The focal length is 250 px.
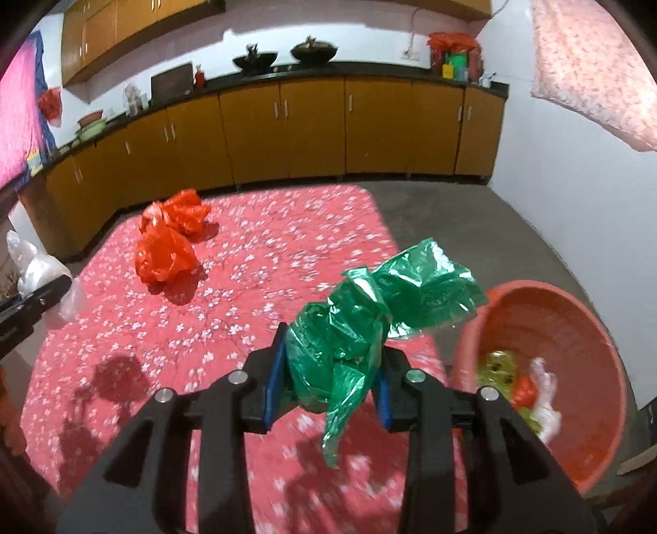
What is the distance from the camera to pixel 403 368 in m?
0.086

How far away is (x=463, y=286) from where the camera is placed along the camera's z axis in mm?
96

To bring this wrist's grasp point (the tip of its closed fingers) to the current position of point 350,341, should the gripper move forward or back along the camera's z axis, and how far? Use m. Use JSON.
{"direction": "back", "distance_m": 0.036}

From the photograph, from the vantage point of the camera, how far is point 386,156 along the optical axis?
1.505 m

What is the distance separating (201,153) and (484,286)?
176.1 cm

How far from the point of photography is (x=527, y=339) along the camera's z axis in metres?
0.285

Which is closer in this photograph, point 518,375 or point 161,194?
point 518,375

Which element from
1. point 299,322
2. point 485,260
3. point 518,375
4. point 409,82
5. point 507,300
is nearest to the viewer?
point 299,322

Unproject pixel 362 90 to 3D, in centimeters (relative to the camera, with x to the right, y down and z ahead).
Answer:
(20.5, -104.1, 120.2)

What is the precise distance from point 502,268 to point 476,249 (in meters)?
0.170

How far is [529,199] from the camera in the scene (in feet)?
3.936

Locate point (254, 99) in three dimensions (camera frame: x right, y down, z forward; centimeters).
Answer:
(-42.6, -99.0, 120.1)

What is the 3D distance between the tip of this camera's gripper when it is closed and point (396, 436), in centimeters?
10.2

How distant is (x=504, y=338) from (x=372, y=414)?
263 millimetres

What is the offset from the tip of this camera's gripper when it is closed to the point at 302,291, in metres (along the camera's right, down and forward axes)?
(-0.027, -0.013, 0.134)

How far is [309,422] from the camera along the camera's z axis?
0.532 feet

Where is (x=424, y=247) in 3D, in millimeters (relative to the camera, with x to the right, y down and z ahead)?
(41, -9, 101)

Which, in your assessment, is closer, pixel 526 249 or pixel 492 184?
pixel 526 249

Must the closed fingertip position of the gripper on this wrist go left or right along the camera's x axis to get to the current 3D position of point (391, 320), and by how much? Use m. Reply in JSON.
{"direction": "right", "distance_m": 0.023}

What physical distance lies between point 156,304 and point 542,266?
1.516m

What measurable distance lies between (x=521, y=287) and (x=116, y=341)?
1.621 feet

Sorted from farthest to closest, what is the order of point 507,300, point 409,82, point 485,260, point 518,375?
point 409,82, point 485,260, point 518,375, point 507,300

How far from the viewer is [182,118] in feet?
3.923

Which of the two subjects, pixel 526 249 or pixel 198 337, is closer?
pixel 198 337

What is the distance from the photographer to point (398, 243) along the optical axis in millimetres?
1139

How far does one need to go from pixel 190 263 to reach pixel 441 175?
1838mm

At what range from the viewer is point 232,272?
0.949ft
